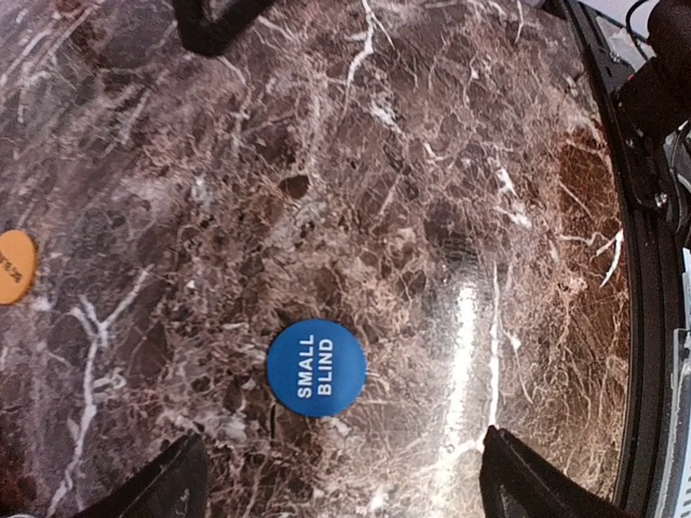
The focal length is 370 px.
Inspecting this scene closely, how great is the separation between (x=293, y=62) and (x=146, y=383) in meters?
0.23

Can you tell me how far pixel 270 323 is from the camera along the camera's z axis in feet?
0.60

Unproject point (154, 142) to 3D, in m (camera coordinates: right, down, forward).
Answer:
(-0.115, -0.074, 0.208)

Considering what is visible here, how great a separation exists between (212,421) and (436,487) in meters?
0.12

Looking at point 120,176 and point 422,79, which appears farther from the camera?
point 422,79

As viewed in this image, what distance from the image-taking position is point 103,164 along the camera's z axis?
20.1 cm

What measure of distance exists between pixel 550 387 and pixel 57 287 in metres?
0.30

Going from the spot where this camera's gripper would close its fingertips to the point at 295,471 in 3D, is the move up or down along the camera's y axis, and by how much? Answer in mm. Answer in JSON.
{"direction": "down", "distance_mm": 50}

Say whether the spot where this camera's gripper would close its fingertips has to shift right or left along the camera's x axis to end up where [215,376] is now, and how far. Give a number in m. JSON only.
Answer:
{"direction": "left", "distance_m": 0.063}

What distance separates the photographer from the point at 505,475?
0.07 metres

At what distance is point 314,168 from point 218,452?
0.16m

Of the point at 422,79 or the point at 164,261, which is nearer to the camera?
the point at 164,261

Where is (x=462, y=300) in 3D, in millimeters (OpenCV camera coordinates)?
(70, 22, 196)

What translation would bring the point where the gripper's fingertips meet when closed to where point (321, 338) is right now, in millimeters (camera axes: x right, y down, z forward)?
(-10, -16, 87)

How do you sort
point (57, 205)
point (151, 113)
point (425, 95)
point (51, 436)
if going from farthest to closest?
1. point (425, 95)
2. point (151, 113)
3. point (57, 205)
4. point (51, 436)

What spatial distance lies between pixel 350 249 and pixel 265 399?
0.09 metres

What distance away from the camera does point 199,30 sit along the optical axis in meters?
0.11

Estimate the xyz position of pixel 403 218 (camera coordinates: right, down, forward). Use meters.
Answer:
(0.038, -0.024, 0.207)

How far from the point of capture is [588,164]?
23.7 cm

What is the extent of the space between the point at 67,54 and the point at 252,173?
22.7 centimetres

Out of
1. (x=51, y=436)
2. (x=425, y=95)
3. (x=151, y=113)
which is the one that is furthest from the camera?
(x=425, y=95)

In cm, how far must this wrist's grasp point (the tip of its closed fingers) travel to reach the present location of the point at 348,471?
8.8

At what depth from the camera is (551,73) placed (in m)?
0.26

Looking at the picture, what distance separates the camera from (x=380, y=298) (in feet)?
0.63

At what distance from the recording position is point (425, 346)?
0.19 m

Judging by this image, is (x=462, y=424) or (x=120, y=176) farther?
(x=120, y=176)

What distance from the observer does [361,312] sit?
7.44 inches
